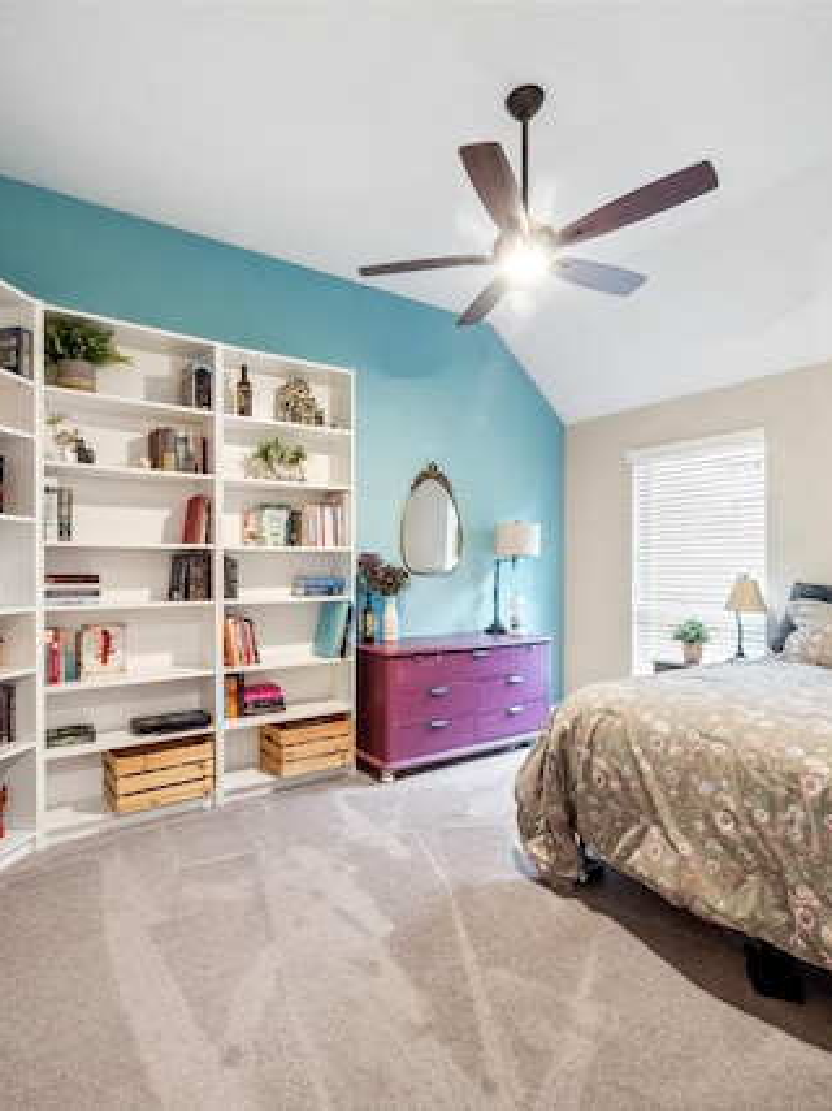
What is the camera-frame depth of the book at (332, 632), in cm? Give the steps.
Edge pixels: (335, 601), (329, 658)
True size parallel to the image plane ≈ 32.0 cm
Size in pixels = sqrt((335 - 329)^2 + (658 - 601)^2) = 57 px
Focal length ≈ 620 px
Distance = focal length * true size / size in pixels = 620 * 32.0 / 57 = 348.1 cm
